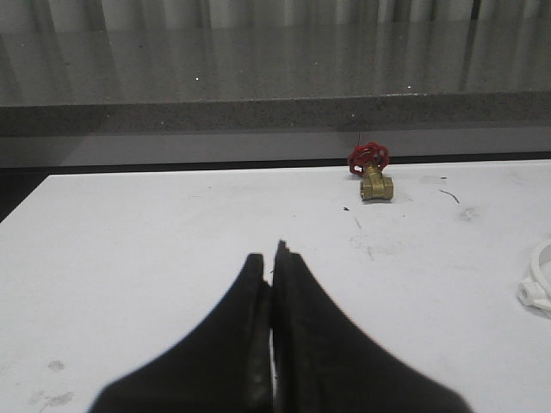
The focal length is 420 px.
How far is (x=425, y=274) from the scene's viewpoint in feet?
1.232

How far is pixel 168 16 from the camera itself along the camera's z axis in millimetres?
1073

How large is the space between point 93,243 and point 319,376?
16.39 inches

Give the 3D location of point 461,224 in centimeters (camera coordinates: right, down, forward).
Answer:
(19.3, 3.9, 44.4)

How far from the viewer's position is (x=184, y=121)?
21.55 inches

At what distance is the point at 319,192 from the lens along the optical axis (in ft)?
1.686

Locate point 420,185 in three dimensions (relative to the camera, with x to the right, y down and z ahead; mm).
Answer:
(179, -2, 524)

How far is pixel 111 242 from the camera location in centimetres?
43.3

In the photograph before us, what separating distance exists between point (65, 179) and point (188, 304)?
31.2 cm

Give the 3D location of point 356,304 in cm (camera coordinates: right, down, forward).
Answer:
(6.6, 9.5, 34.6)

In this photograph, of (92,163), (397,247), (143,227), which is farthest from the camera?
(92,163)

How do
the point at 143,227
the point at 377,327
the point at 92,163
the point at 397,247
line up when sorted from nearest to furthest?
1. the point at 377,327
2. the point at 397,247
3. the point at 143,227
4. the point at 92,163

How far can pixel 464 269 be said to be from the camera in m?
0.381

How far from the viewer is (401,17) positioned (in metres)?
1.082

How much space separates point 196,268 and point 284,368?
319mm

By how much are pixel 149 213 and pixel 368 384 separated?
44.7cm

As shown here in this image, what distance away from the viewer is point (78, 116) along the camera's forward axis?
0.542 meters

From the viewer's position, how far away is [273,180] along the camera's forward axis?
546mm

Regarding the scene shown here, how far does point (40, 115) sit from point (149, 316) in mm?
342

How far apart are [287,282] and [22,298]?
34.9 cm

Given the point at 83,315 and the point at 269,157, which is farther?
the point at 269,157

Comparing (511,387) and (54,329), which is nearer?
(511,387)

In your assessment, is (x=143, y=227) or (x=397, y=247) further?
(x=143, y=227)
